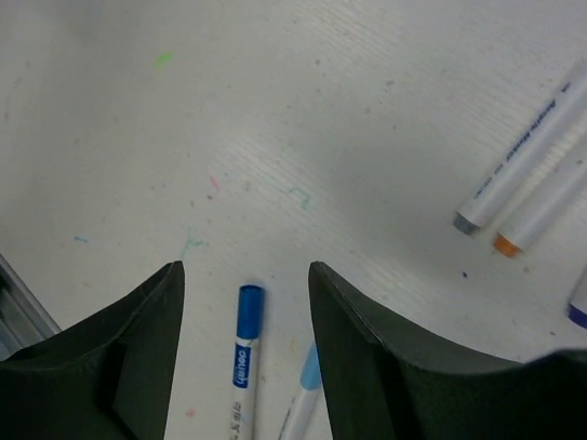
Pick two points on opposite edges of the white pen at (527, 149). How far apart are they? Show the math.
Actual size ≈ 1.3 cm
Opposite edges: (517, 141), (539, 159)
Size in the image = √((539 − 517)² + (159 − 141)²) = 28 px
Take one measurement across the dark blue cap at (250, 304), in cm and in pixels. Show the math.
Actual size ≈ 3.3 cm
Opposite edges: (248, 339), (252, 285)
Size in the image = √((252 − 248)² + (339 − 285)²) = 54 px
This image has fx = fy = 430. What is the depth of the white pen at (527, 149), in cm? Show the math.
Distance from the camera = focal length × actual size / size in the image = 430 × 1.3 / 28 = 20.0 cm
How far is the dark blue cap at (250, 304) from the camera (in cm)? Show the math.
Distance from the camera = focal length × actual size / size in the image = 430 × 3.3 / 54 = 26.3 cm
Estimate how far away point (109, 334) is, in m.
0.080
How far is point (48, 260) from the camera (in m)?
0.371
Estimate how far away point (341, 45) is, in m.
0.241
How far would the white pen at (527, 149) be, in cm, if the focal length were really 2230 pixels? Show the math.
Distance from the camera = focal length × actual size / size in the image = 2230 × 1.3 / 28 = 103.5 cm
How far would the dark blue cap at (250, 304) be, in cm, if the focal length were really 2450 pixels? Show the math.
Distance from the camera = focal length × actual size / size in the image = 2450 × 3.3 / 54 = 149.7 cm
